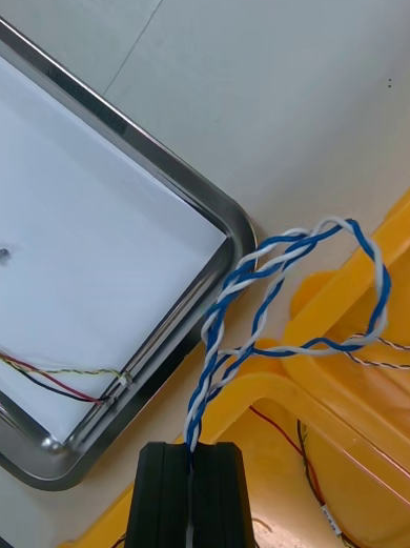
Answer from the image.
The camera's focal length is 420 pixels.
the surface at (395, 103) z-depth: 0.240 m
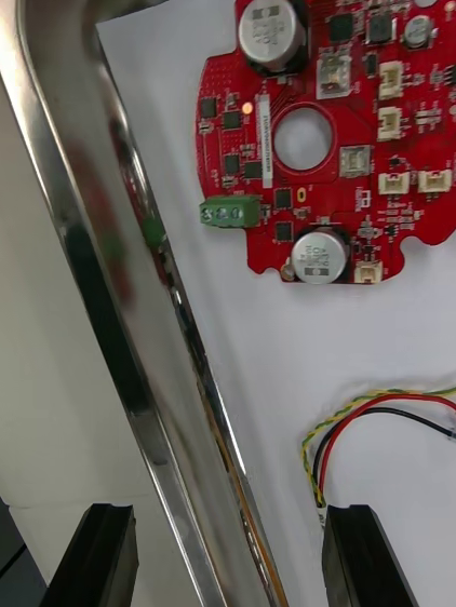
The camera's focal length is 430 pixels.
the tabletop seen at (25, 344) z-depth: 0.184 m
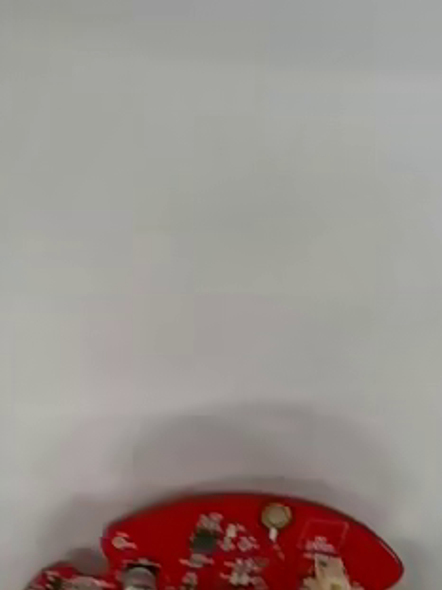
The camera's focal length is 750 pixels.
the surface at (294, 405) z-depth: 0.157 m
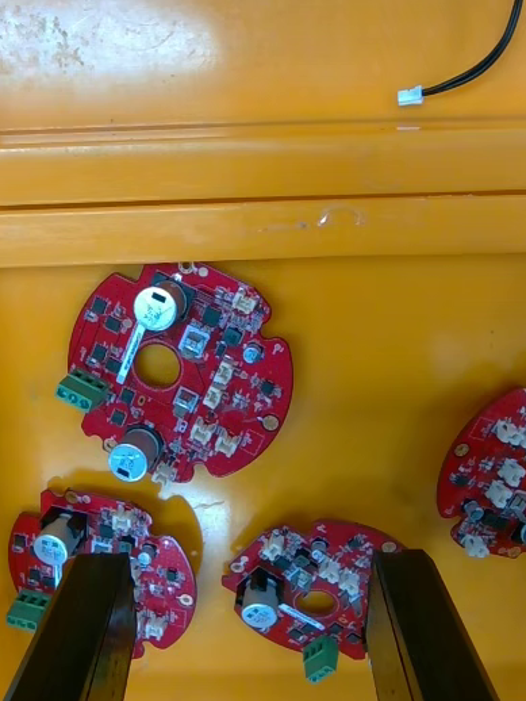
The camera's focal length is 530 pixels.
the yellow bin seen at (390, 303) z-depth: 0.210 m
